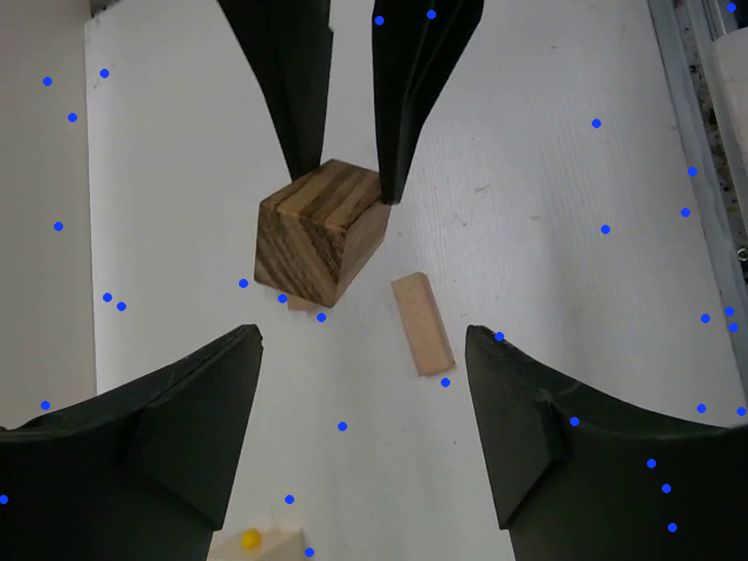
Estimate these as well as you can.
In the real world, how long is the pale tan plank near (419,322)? approximately 0.091 m
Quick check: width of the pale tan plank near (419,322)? approximately 0.034 m
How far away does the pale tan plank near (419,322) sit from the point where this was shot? approximately 0.416 m
